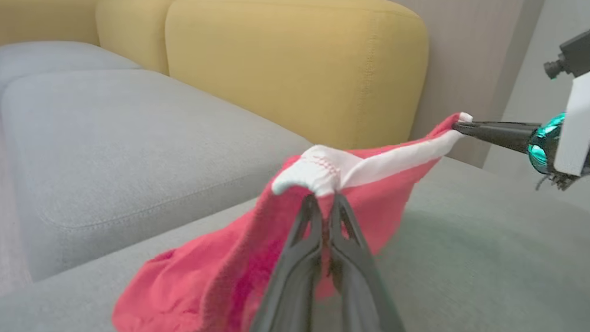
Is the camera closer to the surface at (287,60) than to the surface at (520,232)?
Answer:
nope
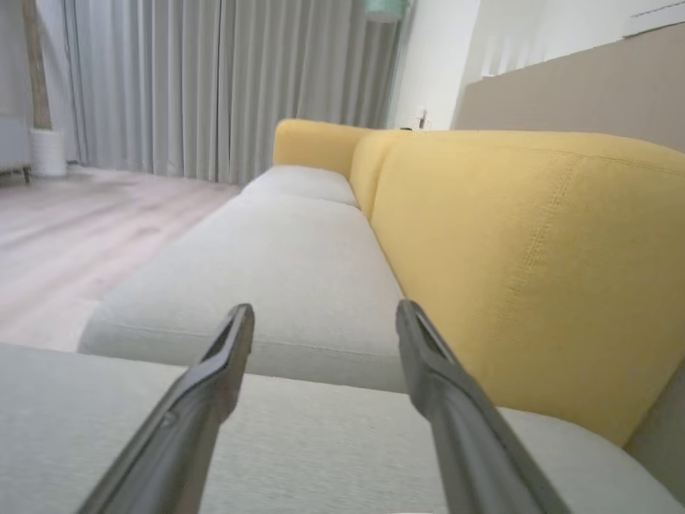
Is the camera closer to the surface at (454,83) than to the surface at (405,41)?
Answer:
yep
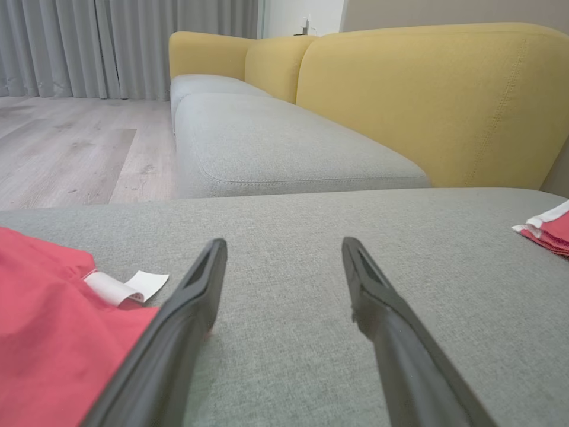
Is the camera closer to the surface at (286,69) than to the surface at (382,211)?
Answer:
nope
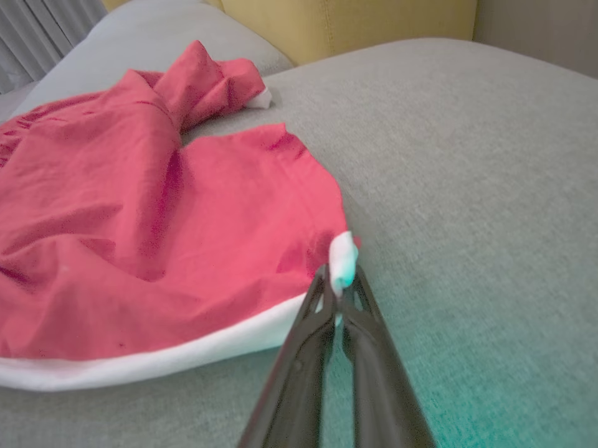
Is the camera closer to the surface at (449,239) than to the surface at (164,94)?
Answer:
yep
